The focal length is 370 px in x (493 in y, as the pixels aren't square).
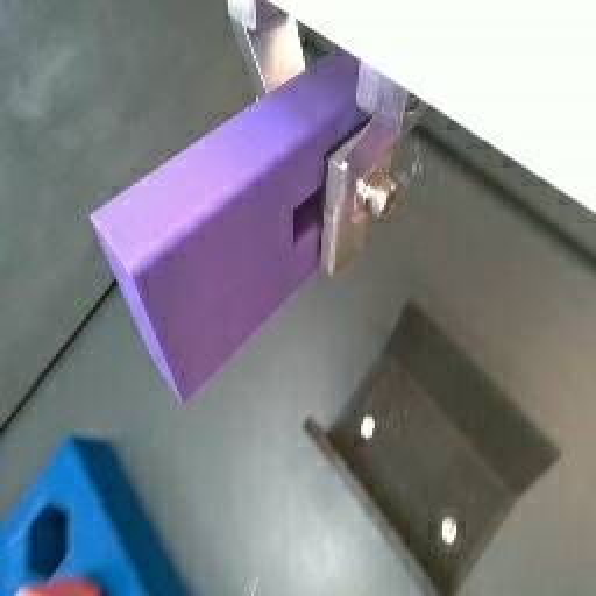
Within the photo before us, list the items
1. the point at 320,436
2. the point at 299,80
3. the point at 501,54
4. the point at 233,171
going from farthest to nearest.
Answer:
the point at 320,436, the point at 299,80, the point at 233,171, the point at 501,54

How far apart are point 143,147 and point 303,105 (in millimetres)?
312

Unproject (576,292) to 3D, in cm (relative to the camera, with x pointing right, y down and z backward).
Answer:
(22.3, -0.5, -28.2)

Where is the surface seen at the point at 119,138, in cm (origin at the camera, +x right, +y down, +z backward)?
(-17.6, -12.5, -37.2)

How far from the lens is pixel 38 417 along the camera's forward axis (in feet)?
1.255

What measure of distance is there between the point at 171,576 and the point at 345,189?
0.282 meters

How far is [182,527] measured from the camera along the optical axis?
0.312 m

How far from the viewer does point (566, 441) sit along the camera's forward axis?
0.258 metres

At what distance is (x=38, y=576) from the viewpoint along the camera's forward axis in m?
0.282

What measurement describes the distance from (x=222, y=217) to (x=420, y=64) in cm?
5.8

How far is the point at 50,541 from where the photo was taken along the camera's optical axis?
308 mm

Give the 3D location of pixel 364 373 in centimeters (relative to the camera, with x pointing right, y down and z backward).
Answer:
(6.2, 4.6, -30.8)

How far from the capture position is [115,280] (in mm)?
405

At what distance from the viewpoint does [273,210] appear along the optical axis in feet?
0.388

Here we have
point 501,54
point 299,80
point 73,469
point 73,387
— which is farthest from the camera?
point 73,387

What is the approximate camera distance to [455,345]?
0.259 metres

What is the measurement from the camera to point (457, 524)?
0.836ft

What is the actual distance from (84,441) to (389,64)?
1.134ft

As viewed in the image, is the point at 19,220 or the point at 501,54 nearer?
the point at 501,54

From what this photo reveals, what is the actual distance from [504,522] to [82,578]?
302 mm

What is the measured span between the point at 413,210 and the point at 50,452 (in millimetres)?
401

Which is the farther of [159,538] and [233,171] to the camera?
[159,538]

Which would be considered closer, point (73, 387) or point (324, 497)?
point (324, 497)
